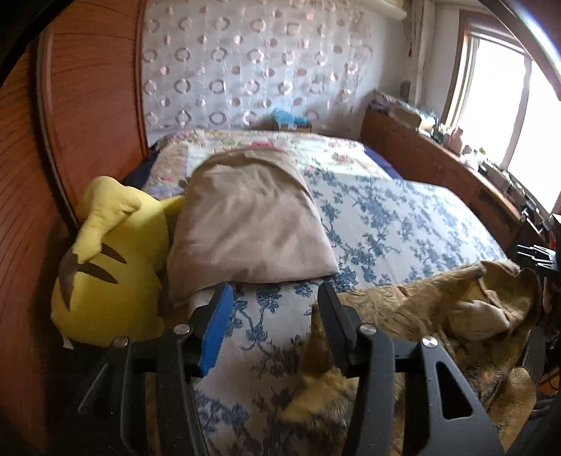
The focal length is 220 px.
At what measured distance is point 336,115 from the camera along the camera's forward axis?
190.7 centimetres

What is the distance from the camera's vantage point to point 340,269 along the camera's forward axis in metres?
0.223

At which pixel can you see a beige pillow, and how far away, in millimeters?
(245, 217), 227 millimeters

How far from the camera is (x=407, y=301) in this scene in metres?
0.150

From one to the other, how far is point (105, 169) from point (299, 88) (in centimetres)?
179.2

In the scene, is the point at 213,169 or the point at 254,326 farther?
the point at 213,169

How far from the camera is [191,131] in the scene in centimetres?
112.8

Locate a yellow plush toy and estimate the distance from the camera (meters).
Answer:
[108, 267], 0.289 meters

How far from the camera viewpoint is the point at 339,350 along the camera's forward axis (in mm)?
67

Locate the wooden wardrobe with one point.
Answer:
[81,105]

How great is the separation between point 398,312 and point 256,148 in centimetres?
29.2

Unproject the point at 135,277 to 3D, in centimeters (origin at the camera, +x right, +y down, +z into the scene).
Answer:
(-25.5, 7.5, 33.5)

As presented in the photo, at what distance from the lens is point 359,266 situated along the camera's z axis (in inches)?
9.08

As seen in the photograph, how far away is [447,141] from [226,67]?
2.003 m

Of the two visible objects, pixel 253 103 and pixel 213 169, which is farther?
pixel 253 103

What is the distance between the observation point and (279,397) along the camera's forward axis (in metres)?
0.130

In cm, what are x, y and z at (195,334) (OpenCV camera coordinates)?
(-3.1, 3.8, 7.4)

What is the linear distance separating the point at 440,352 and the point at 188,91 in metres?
2.076

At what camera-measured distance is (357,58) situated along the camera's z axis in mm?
1476

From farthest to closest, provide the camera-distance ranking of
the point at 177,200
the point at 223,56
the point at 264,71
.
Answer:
the point at 264,71, the point at 223,56, the point at 177,200

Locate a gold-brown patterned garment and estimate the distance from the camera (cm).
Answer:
(438,315), 13.2 cm
